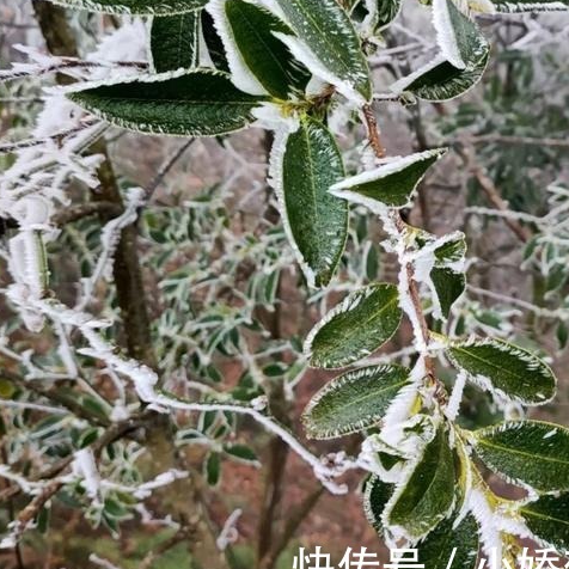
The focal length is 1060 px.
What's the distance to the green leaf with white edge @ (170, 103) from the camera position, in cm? The camera is 34 cm from the green leaf with white edge @ (170, 103).
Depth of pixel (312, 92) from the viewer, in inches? That's 14 in.
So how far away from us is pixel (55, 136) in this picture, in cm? It's 42 cm away.
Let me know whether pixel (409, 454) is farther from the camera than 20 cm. Yes
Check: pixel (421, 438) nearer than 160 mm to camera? No
